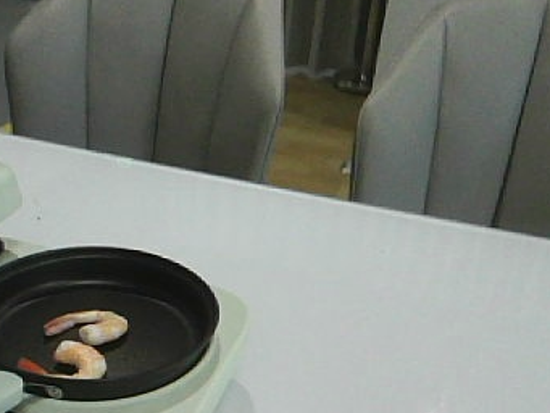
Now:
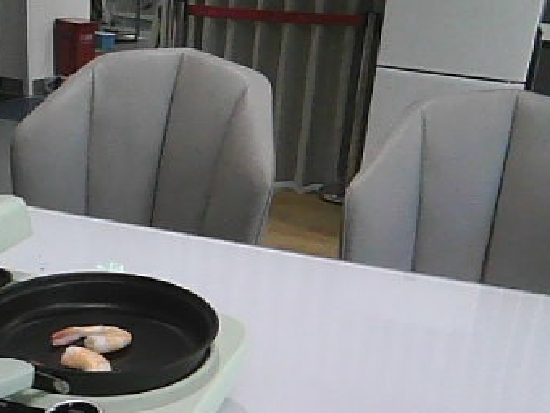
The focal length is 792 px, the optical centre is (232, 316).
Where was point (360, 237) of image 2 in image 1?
[373, 163]
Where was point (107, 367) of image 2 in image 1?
[102, 365]
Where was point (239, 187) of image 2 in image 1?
[247, 105]
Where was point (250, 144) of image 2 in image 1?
[259, 57]
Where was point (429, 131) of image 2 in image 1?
[451, 43]
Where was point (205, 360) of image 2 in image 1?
[205, 352]
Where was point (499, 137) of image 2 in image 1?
[525, 50]
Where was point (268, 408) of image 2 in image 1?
[271, 388]
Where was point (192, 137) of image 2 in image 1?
[197, 47]
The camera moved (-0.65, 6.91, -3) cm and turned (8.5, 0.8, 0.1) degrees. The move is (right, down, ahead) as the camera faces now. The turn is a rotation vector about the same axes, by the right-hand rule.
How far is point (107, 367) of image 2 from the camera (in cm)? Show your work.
Same point in image 1: (102, 365)
Lens distortion: small
Corrected for the turn = (102, 365) rotated by (-8.5, -0.8, -0.1) degrees = (88, 485)
Shift in y = 485 − 367 = 118 px
Pixels from centre = 485 − 316 = 169 px
Depth = (focal length × move down − pixels from centre × move ahead) ÷ shift = (792 × 6.91 − 169 × (-3)) ÷ 118 = (5472.72 − (-507)) ÷ 118 = 5979.72 ÷ 118 = 50.7 cm
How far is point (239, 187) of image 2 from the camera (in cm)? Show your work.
Same point in image 1: (247, 105)
Lens distortion: small
Corrected for the turn = (247, 105) rotated by (-8.5, -0.8, -0.1) degrees = (235, 227)
Shift in y = 227 − 187 = 40 px
Pixels from centre = 227 − 316 = -89 px
Depth = (focal length × move down − pixels from centre × move ahead) ÷ shift = (792 × 6.91 − (-89) × (-3)) ÷ 40 = (5472.72 − 267) ÷ 40 = 5205.72 ÷ 40 = 130.1 cm
